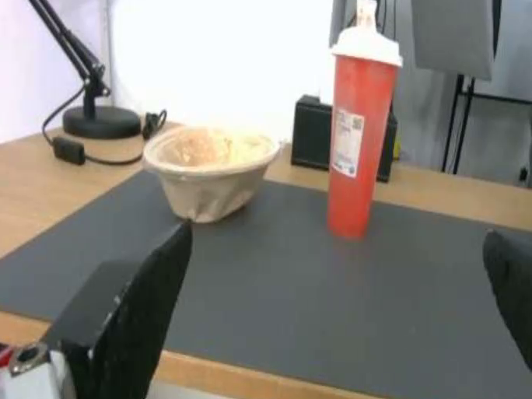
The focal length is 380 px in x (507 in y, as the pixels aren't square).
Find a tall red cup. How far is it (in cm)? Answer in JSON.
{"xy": [369, 61], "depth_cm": 42.7}
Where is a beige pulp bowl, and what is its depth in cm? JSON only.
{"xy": [211, 169], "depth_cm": 42.5}
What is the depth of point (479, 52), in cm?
186.9
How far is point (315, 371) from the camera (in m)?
0.30
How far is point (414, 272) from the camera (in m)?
0.45
